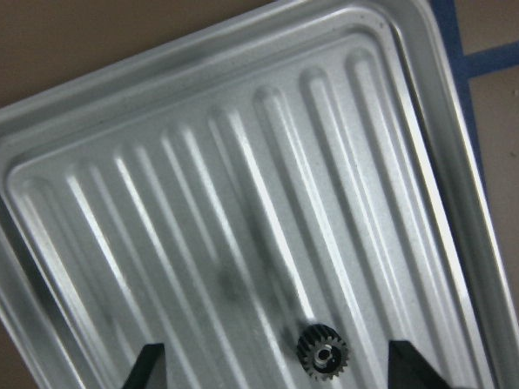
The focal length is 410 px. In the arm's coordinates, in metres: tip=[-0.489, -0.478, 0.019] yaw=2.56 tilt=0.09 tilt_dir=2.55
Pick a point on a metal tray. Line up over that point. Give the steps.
Metal tray: pixel (138, 262)
Where the gripper would land: (264, 326)
Offset right in the picture ≈ -0.057 m
Offset up in the picture ≈ 0.033 m
Picture right, in the arm's axes = (cos(yaw), sin(yaw)) = (cos(2.56), sin(2.56)) = (-0.836, 0.549)
Picture up, in the arm's axes = (-sin(yaw), cos(yaw)) = (-0.549, -0.836)
Move = offset right * picture right + offset up * picture up = -0.057 * (-0.836, 0.549) + 0.033 * (-0.549, -0.836) = (0.030, -0.059) m
New position = tip + move = (-0.489, -0.478) + (0.030, -0.059) = (-0.459, -0.537) m
Length of the move = sqrt(0.030^2 + (-0.059)^2) = 0.066 m
Lined up to begin with (within 0.02 m)? 0.066 >= 0.02, so no
